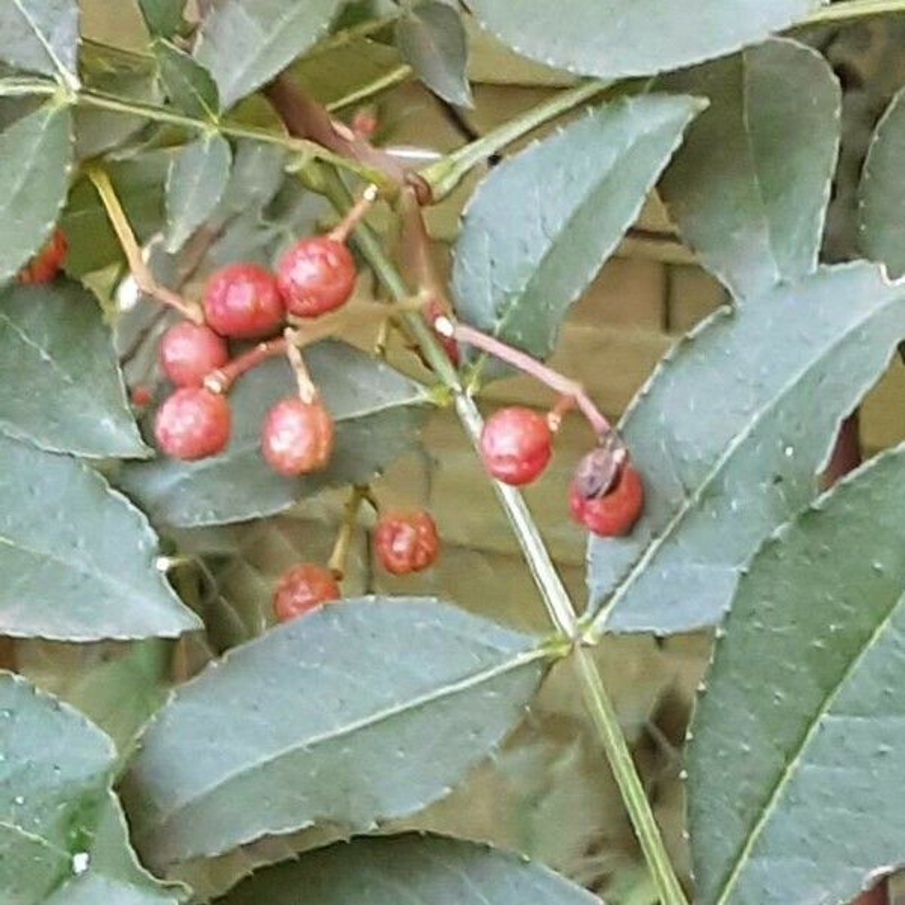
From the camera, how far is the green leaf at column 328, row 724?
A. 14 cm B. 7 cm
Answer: A. 14 cm
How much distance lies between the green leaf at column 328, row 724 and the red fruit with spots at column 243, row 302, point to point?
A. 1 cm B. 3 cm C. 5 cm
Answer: B. 3 cm
